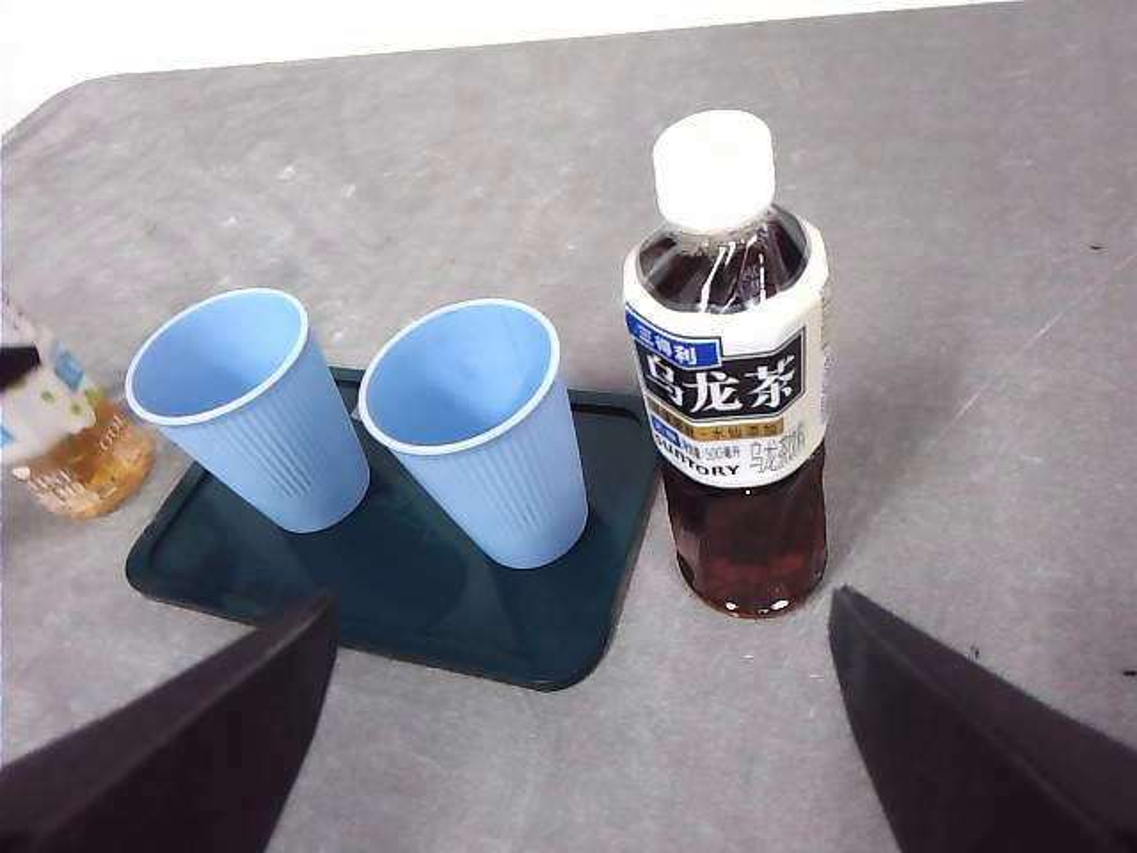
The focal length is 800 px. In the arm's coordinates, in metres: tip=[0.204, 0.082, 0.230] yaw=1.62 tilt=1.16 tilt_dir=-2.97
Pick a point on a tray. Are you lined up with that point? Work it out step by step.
Tray: at (381, 597)
Spot straight below the gripper: below the picture
Gap right in the picture ≈ -0.153 m
Gap up in the picture ≈ 0.144 m
Picture right, in the arm's axes = (cos(yaw), sin(yaw)) = (cos(1.62), sin(1.62)) = (-0.049, 0.999)
Picture up, in the arm's axes = (-sin(yaw), cos(yaw)) = (-0.999, -0.049)
Move = gap right × picture right + gap up × picture up = -0.153 × (-0.049, 0.999) + 0.144 × (-0.999, -0.049) = (-0.136, -0.160) m
Goal = tip + move = (0.204, 0.082) + (-0.136, -0.160) = (0.068, -0.078) m
Length of the move = √((-0.136)² + (-0.160)²) = 0.210 m
Lined up (within 0.02 m)? 0.210 ≥ 0.02, so no
